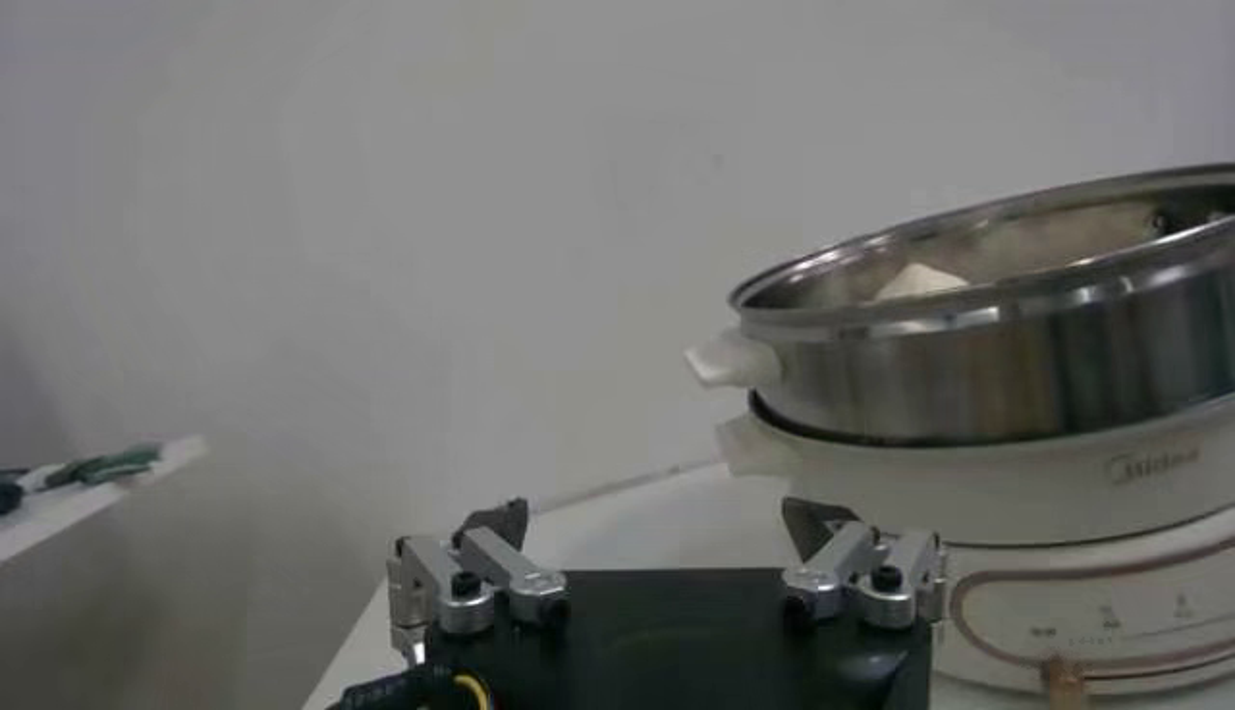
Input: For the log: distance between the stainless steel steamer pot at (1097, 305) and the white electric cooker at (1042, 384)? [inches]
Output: 1.5 inches
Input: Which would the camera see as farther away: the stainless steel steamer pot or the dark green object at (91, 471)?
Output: the dark green object
